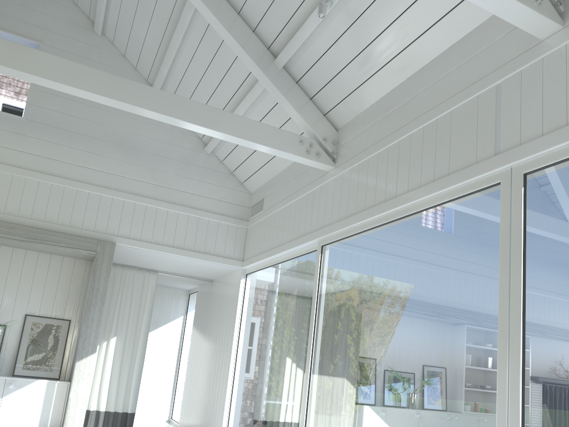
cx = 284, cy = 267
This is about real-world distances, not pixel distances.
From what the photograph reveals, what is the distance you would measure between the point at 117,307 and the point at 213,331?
141 centimetres

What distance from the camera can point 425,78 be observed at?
11.8 feet

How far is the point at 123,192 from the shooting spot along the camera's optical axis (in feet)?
19.7

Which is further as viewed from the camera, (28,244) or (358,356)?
(28,244)

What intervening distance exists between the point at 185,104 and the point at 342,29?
4.59ft

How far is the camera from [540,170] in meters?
2.59

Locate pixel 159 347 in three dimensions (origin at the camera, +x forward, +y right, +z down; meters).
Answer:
(9.00, -2.29, 1.47)

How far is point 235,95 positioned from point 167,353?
5.30 meters

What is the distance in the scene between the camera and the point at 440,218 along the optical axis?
3.22 metres

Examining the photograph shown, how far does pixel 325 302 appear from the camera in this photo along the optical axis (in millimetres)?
4419

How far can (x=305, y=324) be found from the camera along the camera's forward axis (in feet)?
15.7

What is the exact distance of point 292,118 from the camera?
4.65 m

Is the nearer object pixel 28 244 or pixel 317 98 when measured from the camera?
pixel 317 98

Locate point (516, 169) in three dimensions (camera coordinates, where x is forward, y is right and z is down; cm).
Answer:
(271, 128, -54)

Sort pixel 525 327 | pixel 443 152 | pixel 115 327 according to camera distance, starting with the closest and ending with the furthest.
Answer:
pixel 525 327, pixel 443 152, pixel 115 327

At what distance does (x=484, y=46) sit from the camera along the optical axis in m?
3.09

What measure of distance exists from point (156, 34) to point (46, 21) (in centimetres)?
154

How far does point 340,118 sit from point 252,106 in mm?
1191

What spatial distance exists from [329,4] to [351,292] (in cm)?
221

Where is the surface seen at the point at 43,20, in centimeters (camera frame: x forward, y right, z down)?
(591, -291, -298)

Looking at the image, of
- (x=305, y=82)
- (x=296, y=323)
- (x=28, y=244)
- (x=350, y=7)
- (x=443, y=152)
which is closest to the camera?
(x=443, y=152)

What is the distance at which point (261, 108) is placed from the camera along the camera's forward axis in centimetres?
525

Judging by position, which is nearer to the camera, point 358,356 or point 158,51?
point 358,356
